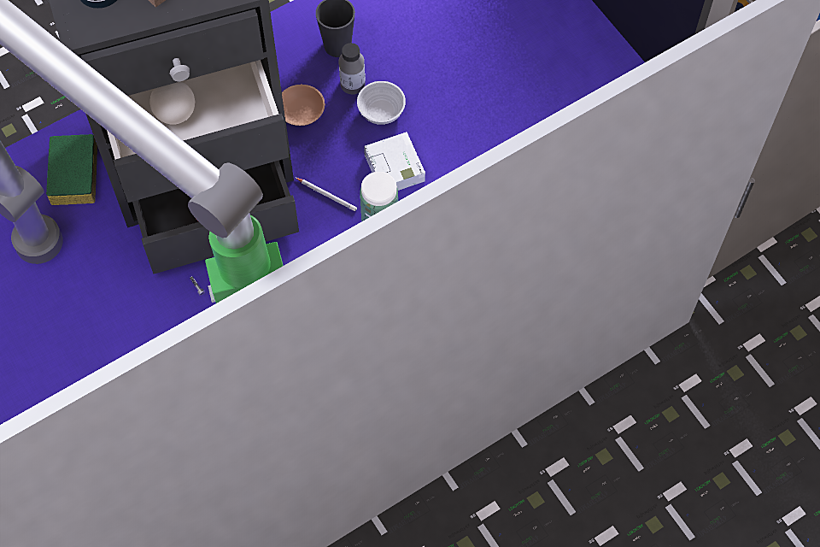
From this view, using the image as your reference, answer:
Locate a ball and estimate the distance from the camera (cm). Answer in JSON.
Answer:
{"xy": [172, 102], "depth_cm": 215.6}

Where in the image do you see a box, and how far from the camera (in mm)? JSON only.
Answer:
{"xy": [396, 160], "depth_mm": 2451}

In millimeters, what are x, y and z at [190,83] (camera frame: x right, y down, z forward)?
(-335, -291, 2242)

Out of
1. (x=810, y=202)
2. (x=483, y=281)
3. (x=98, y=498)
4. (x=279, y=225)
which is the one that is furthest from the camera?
(x=810, y=202)

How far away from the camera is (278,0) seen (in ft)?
11.131

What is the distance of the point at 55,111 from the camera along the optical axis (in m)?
3.259

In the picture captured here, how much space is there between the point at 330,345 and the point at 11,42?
61.0 cm

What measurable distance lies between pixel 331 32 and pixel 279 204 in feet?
1.190

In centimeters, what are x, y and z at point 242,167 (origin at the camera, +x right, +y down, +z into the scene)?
(-24.8, -15.7, 216.8)

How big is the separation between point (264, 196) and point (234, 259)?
69.2 centimetres

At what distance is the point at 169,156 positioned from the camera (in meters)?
1.682

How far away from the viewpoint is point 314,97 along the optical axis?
2.530 meters

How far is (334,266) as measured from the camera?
5.982ft

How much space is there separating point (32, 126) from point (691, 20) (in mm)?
1565

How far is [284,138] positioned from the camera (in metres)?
2.135

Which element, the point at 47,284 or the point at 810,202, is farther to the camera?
the point at 810,202

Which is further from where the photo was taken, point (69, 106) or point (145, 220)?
point (69, 106)

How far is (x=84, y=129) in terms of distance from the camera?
2.513m

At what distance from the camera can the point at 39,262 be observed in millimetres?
2393
